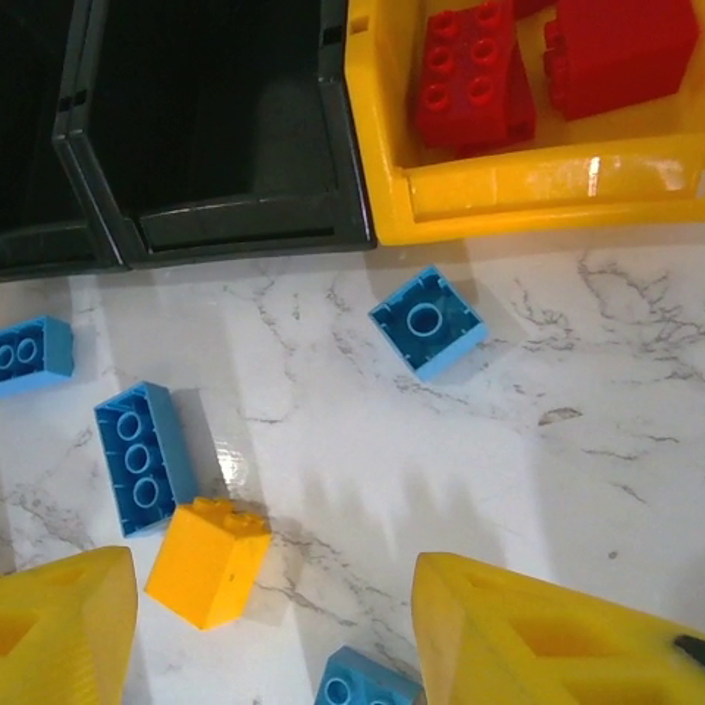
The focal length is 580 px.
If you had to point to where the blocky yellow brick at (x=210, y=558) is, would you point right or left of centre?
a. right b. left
b.
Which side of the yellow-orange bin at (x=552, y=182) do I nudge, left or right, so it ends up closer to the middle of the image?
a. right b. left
a.
